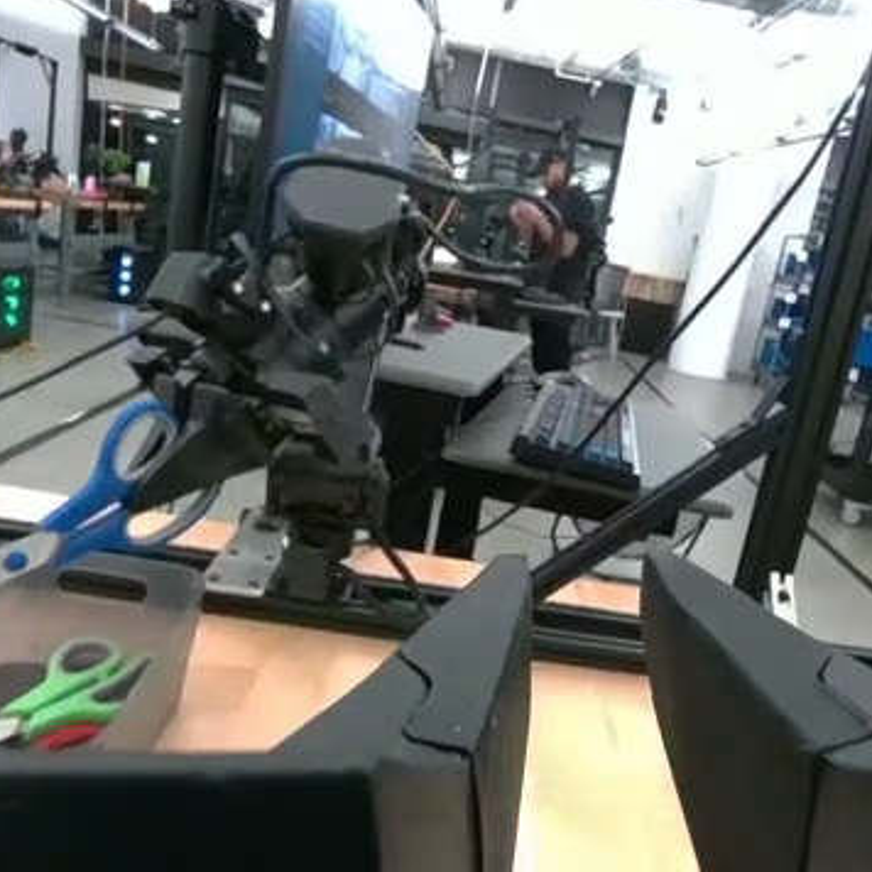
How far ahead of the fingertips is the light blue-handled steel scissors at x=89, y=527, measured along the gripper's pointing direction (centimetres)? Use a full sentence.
Moving straight along its axis, the tool tip reaches the level of the light blue-handled steel scissors at x=89, y=527 after 28.4 cm.
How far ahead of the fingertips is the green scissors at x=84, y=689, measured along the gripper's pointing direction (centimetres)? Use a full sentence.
Moving straight along its axis, the tool tip reaches the level of the green scissors at x=84, y=689 after 28.1 cm.
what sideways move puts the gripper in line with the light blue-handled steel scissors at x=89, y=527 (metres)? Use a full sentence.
The side-to-side move that centers the gripper on the light blue-handled steel scissors at x=89, y=527 is 0.235 m to the left.
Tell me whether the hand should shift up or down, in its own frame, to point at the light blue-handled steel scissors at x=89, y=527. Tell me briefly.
You'd move down.
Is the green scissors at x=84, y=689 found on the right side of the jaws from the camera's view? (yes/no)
no
